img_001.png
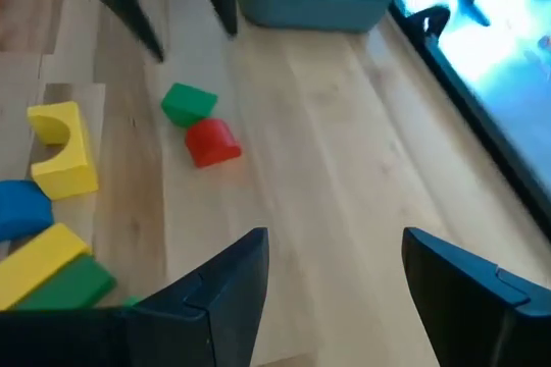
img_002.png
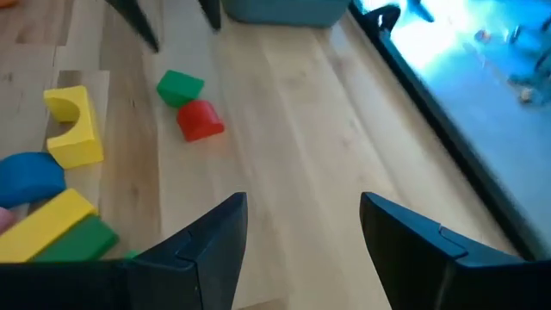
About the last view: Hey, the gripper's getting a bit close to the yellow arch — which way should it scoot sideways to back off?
Right.

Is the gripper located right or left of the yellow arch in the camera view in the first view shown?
Right.

